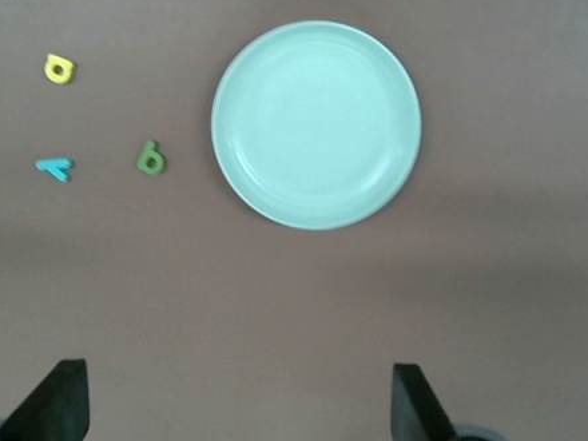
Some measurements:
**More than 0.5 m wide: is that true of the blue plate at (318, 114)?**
No

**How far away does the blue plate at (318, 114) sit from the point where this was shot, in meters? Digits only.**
0.51

